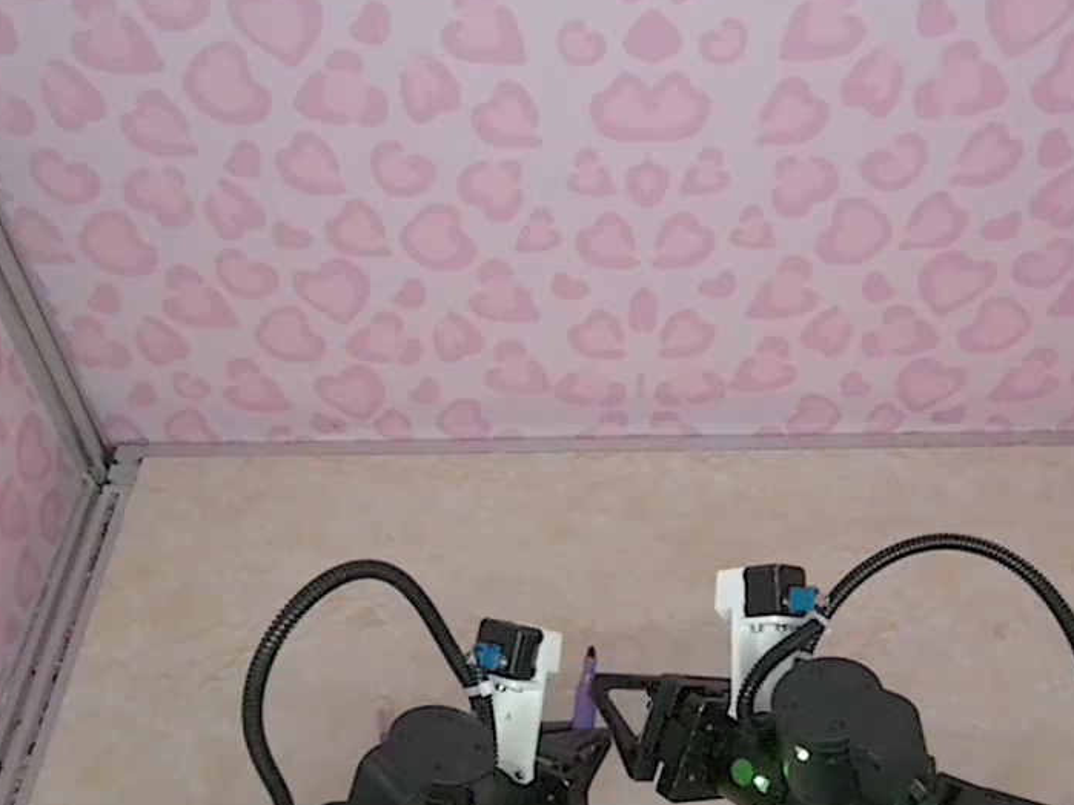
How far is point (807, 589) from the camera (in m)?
0.673
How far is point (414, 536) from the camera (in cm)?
116.1
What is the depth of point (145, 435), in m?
1.262
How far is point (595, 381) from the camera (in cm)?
121.1
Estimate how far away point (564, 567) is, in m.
1.138
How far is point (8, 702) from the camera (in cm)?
109.4
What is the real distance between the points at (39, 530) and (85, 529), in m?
0.051
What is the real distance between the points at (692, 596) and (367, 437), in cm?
41.1
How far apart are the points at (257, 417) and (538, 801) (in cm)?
70.9
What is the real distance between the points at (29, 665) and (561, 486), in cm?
55.2
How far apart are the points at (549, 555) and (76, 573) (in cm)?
48.4
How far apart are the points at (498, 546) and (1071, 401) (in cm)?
63.5
